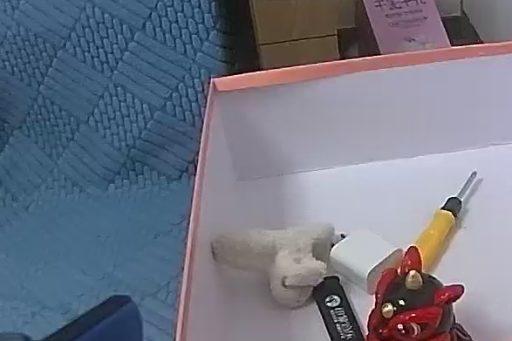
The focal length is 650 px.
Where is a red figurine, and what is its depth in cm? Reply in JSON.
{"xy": [410, 322], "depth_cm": 39.6}
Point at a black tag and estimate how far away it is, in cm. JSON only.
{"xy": [342, 325], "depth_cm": 47.3}
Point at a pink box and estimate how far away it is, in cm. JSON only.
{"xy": [351, 145], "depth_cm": 63.8}
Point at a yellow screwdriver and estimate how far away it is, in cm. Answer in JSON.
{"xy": [439, 227], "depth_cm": 54.3}
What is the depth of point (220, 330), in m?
0.433
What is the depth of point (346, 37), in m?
1.476
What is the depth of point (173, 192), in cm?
64.7
